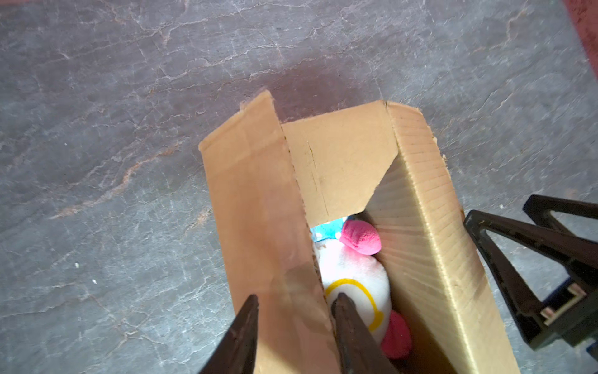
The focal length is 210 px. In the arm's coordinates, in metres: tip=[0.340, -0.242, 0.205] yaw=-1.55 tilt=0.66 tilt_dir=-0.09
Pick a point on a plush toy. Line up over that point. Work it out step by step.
Plush toy: at (353, 274)
Where the gripper would land: (294, 305)
Offset right in the image ≈ 0.061 m
Offset up in the image ≈ -0.005 m, ignoring height (the point only appears above the landing spot because of the viewpoint)
Image right, in the arm's axes = (cos(yaw), sin(yaw)) = (cos(-1.55), sin(-1.55)) = (0.021, -1.000)
Image up, in the arm's axes = (-sin(yaw), cos(yaw)) = (1.000, 0.021)
Move = offset right · image right + offset up · image up = 0.061 · (0.021, -1.000) + (-0.005) · (1.000, 0.021) = (-0.004, -0.061) m
Goal = tip + move = (0.340, -0.242) + (-0.004, -0.061) = (0.336, -0.303) m
Length of the move = √((-0.004)² + (-0.061)²) = 0.061 m
Lined up before the move (within 0.02 m)? 0.061 ≥ 0.02, so no
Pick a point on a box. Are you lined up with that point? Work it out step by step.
Box: at (318, 159)
Where the gripper would land: (294, 305)
Offset right in the image ≈ 0.019 m
Offset up in the image ≈ 0.074 m
Image right, in the arm's axes = (cos(yaw), sin(yaw)) = (cos(-1.55), sin(-1.55)) = (0.021, -1.000)
Image up, in the arm's axes = (-sin(yaw), cos(yaw)) = (1.000, 0.021)
Move = offset right · image right + offset up · image up = 0.019 · (0.021, -1.000) + 0.074 · (1.000, 0.021) = (0.074, -0.017) m
Goal = tip + move = (0.340, -0.242) + (0.074, -0.017) = (0.414, -0.259) m
Length of the move = √(0.074² + (-0.017)²) = 0.076 m
Lined up (within 0.02 m)? 0.076 ≥ 0.02, so no
